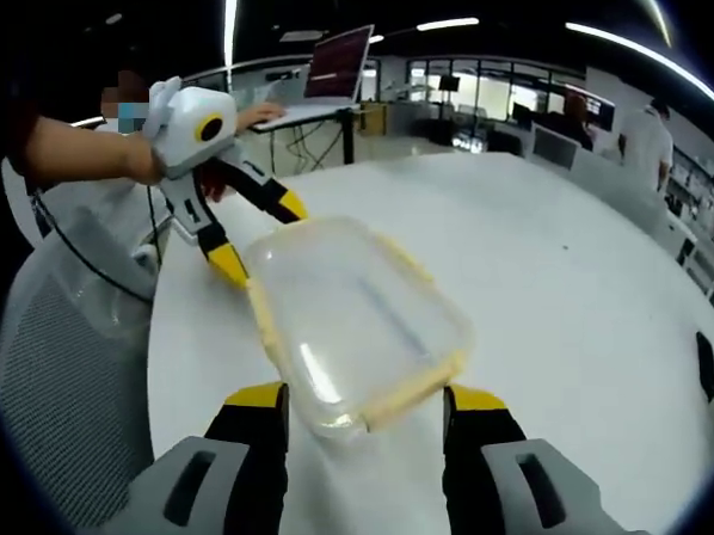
The camera's distance to the laptop located at x=339, y=65 is greater than its distance to the point at x=225, y=105 by 0.386 meters.
Along the camera's viewing axis, the point at x=371, y=182 is 0.494 meters out.
The range from the camera to the point at x=422, y=131 is 4.574 meters.
The point at x=389, y=129 is at a depth of 4.542 meters.
The camera sees the point at x=333, y=447 at a depth of 0.139 meters.
distance from the laptop located at x=339, y=65 to the point at x=422, y=131 is roughly 4.821 meters
